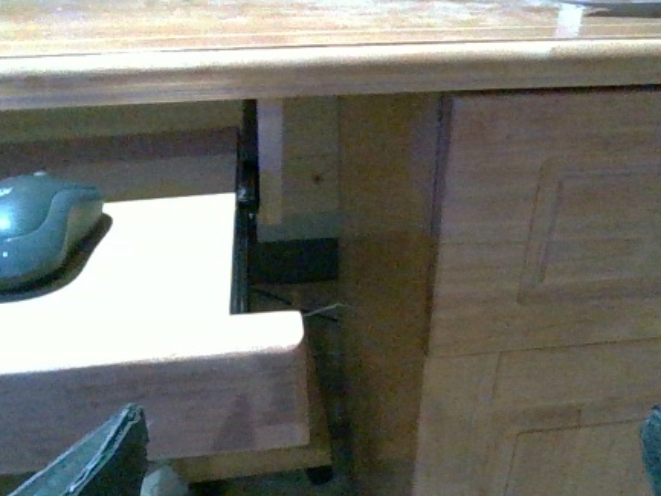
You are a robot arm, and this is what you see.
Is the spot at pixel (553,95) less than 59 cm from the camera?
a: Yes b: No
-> a
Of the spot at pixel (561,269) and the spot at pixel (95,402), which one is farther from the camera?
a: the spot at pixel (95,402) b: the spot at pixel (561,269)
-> b
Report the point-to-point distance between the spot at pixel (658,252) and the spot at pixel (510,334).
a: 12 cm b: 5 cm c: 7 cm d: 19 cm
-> a
